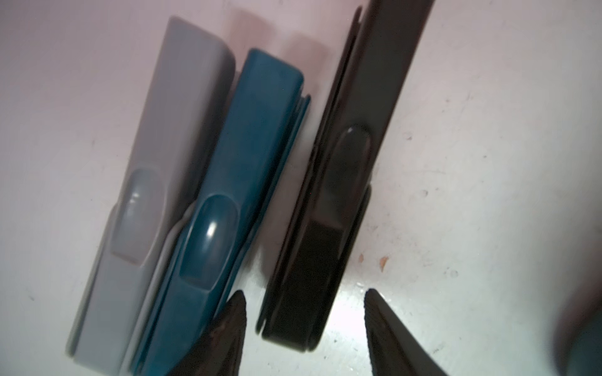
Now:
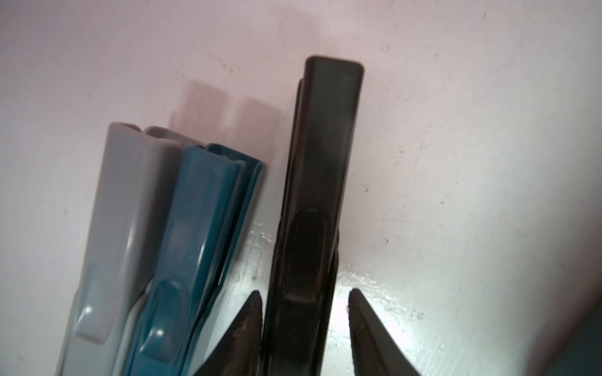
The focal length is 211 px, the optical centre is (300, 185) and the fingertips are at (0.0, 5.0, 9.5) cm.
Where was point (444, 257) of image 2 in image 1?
[482, 213]
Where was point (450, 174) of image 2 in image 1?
[495, 128]
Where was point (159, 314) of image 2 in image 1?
[204, 232]
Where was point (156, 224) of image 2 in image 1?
[206, 137]
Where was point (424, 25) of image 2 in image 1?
out of view
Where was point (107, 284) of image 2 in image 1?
[149, 197]
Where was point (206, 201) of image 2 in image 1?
[266, 109]
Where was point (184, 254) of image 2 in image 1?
[238, 166]
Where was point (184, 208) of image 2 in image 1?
[243, 115]
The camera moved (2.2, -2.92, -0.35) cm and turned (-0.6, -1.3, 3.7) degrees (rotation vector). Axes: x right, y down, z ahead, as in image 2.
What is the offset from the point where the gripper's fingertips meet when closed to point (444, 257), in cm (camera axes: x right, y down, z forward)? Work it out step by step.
In image 1: (482, 213)
Lens distortion: small
Corrected for the turn = (482, 213) rotated by (0.6, 1.3, -3.7) degrees = (492, 199)
Parallax in y = 199 - 257 = -58 px
Pixels from centre = 199 - 185 = 14 px
Depth = (focal length · move down - pixels from centre · move ahead) / parallax = (211 · (-2.92) - 14 · (-0.35)) / (-58) = (-616.12 - (-4.9)) / (-58) = -611.22 / (-58) = 10.5 cm
Right of the camera ≈ 7.2 cm
Down from the camera ≈ 3.4 cm
From the fingertips = (right, down, depth) - fingertips = (7.2, 3.4, 10.5) - (0.0, 5.0, 9.5) = (7.2, -1.6, 1.0) cm
Between the fingers? no
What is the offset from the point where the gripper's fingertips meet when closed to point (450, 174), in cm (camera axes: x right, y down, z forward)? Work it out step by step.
In image 1: (495, 128)
Lens distortion: small
Corrected for the turn = (495, 128) rotated by (0.6, 1.3, -3.7) degrees = (500, 111)
Parallax in y = 111 - 174 = -63 px
Pixels from centre = 111 - 185 = -74 px
Depth = (focal length · move down - pixels from centre · move ahead) / parallax = (211 · (-2.92) - (-74) · (-0.35)) / (-63) = (-616.12 - 25.9) / (-63) = -642.02 / (-63) = 10.2 cm
Right of the camera = (x - centre x) · depth / focal length = (450 - 300) · 10.2 / 211 = 7.3 cm
Down from the camera = (y - centre y) · depth / focal length = (174 - 185) · 10.2 / 211 = -0.5 cm
From the fingertips = (right, down, depth) - fingertips = (7.3, -0.5, 10.2) - (0.0, 5.0, 9.5) = (7.3, -5.5, 0.7) cm
Between the fingers? no
